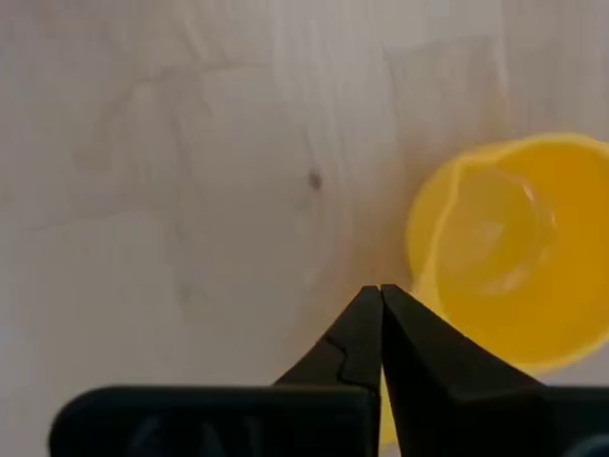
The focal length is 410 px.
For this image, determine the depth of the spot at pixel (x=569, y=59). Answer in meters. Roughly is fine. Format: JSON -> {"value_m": 0.15}
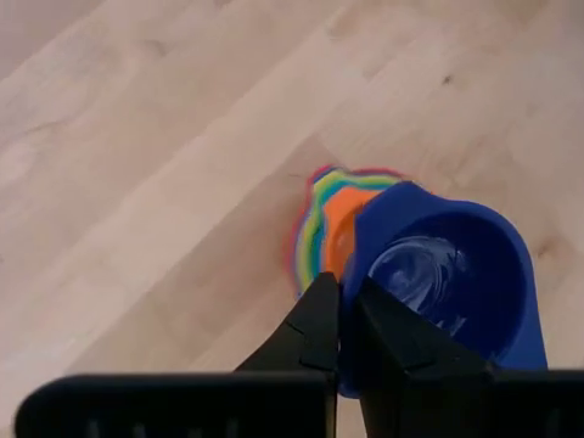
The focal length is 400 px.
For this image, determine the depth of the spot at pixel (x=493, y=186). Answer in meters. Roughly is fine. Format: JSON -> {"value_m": 0.25}
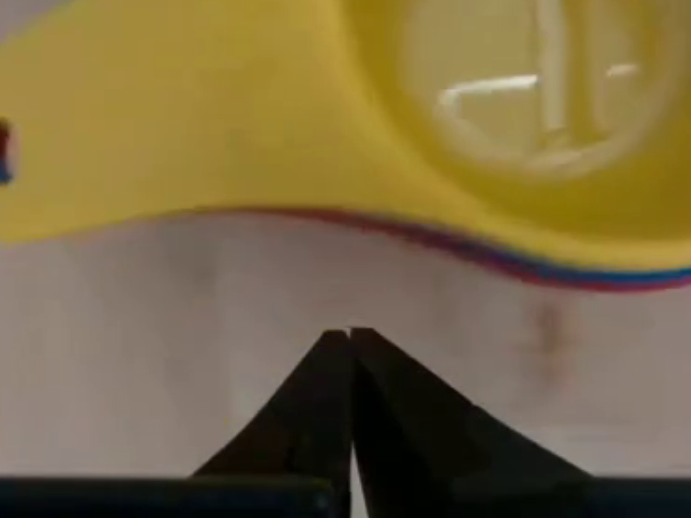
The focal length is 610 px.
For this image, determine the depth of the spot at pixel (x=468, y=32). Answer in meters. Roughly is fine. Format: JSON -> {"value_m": 0.13}
